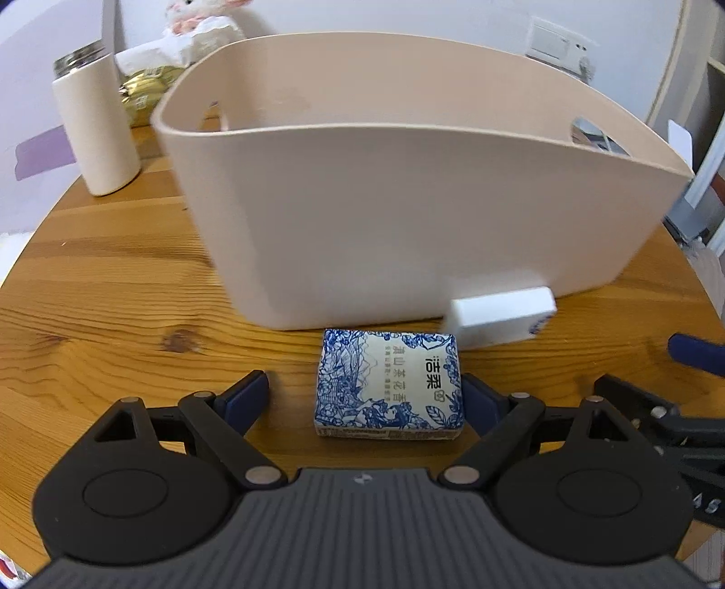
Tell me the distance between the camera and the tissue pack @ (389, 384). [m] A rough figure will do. 0.13 meters
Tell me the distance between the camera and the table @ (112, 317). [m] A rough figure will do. 0.17 meters
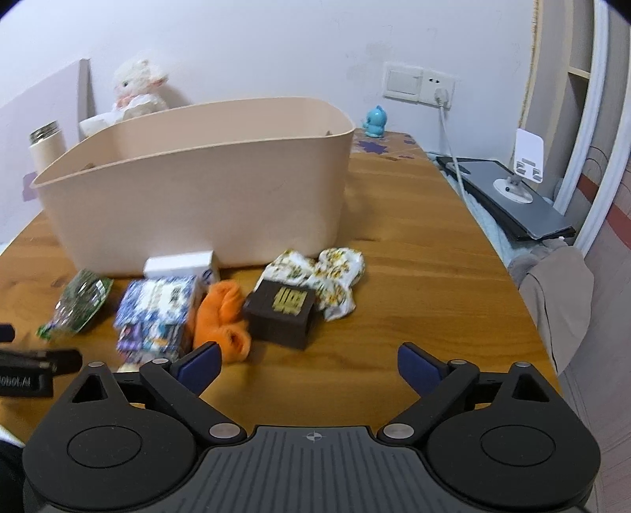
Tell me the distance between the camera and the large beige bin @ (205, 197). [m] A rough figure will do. 0.19 meters
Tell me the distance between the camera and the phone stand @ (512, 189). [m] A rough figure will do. 0.50 meters
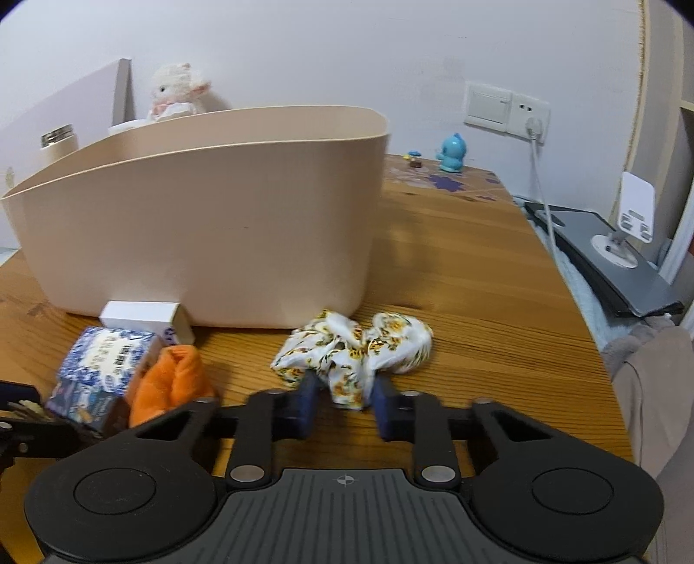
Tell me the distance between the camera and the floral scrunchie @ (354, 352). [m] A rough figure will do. 0.14 meters
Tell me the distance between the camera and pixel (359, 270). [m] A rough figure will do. 0.18 meters
